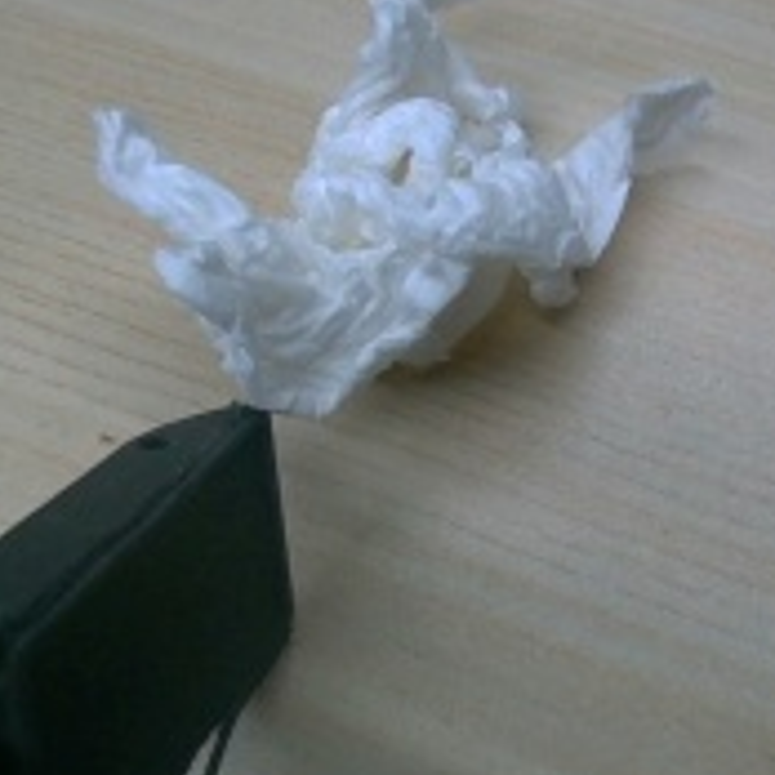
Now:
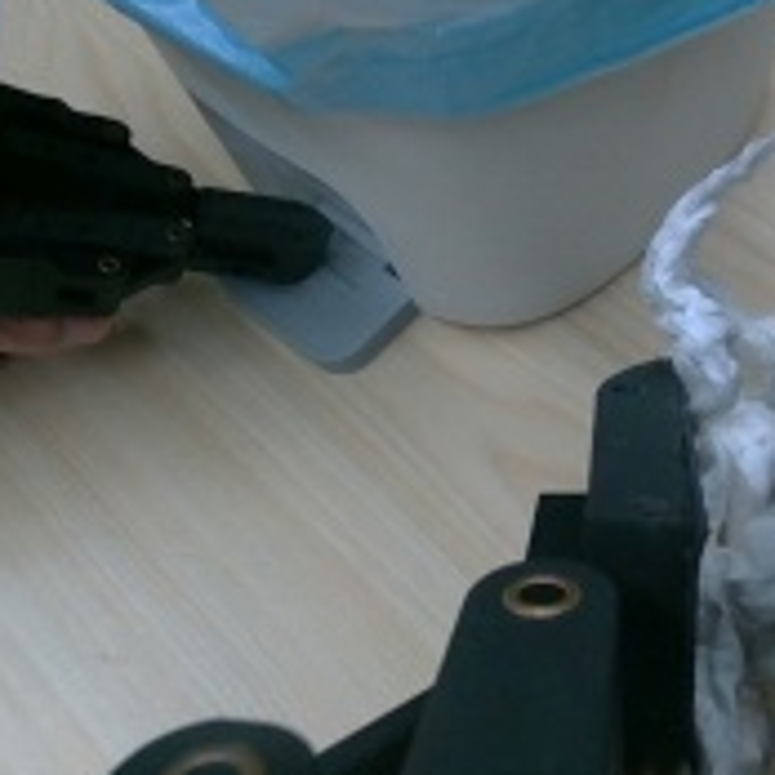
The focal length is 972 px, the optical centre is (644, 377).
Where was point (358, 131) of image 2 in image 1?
out of view
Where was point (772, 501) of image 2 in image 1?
moved
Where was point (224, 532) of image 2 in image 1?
out of view
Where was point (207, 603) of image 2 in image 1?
out of view
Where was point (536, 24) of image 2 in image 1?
out of view
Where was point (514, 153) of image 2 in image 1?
out of view
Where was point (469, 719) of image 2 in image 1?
on the gripper
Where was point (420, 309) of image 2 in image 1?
out of view
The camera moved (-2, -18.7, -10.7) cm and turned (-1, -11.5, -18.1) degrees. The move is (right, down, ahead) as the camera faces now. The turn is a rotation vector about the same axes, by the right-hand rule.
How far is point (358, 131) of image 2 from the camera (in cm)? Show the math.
Same point in image 1: out of view, so can't triangulate
Estimated depth ≈ 22.7 cm
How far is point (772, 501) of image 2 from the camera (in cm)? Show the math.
Same point in image 1: it moved, so can't triangulate
Estimated depth ≈ 9.4 cm
